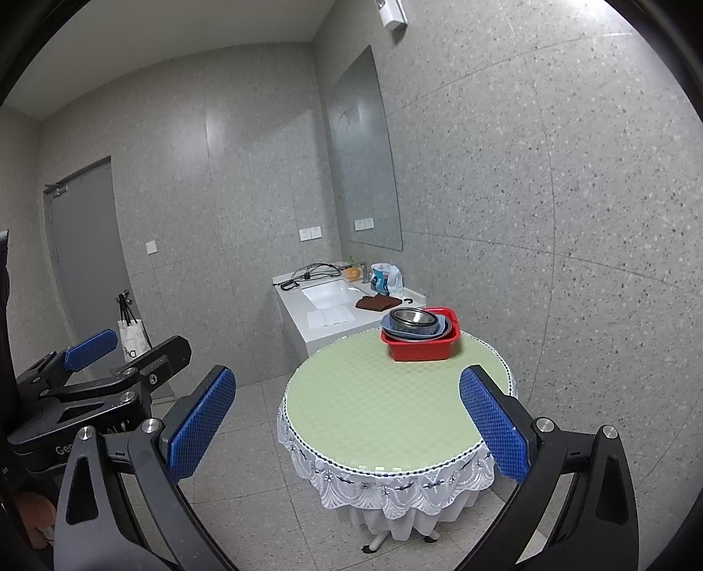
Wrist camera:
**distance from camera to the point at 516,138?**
~57.2 centimetres

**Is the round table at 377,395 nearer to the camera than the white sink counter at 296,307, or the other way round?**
The round table

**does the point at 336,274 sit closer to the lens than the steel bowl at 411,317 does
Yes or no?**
No

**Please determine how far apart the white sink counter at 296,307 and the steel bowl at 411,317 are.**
~87.9 centimetres

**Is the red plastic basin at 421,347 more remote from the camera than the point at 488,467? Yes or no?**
Yes

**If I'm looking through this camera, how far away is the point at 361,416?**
~55.1 centimetres

